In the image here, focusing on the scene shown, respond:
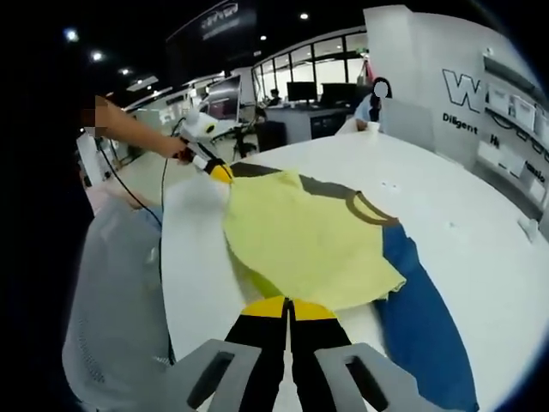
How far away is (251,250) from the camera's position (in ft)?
1.007

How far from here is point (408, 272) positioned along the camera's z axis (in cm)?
23.6

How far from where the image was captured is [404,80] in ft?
4.999

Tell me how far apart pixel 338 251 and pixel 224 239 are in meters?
0.219

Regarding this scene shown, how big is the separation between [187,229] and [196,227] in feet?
0.085

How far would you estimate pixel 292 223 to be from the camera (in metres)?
0.352

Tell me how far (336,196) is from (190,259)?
1.147 ft

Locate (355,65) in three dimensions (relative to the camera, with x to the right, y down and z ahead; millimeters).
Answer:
(1412, -2943, 2485)

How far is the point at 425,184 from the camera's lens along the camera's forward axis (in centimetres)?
44.5

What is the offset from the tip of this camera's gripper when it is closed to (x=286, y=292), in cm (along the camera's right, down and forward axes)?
(-0.7, 5.5, 11.2)

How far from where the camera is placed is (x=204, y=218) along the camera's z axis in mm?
411

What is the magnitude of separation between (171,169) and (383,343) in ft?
12.782

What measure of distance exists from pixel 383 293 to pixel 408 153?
0.745 metres

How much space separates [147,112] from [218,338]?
7.047m

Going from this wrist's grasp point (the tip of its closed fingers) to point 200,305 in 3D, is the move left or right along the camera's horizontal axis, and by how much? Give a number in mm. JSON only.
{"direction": "left", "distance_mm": 142}

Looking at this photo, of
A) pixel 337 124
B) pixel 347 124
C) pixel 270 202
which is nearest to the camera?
pixel 270 202

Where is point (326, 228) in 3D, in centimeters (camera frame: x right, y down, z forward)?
(8.1, 2.8, 34.0)

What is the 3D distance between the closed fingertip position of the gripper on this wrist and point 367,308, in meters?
0.152

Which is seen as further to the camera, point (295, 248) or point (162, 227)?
point (162, 227)

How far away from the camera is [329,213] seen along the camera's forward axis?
1.237 ft

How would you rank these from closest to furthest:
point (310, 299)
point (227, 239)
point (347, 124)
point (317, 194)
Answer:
1. point (310, 299)
2. point (227, 239)
3. point (317, 194)
4. point (347, 124)

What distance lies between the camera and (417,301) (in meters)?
0.194

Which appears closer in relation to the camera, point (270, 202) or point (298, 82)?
point (270, 202)

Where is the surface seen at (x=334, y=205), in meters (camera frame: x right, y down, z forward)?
(0.113, -0.019, 0.396)

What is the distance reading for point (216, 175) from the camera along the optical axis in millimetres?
361

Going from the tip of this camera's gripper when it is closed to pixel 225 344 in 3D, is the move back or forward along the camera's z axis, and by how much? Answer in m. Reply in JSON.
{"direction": "back", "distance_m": 0.073}

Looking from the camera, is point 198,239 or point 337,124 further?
point 337,124
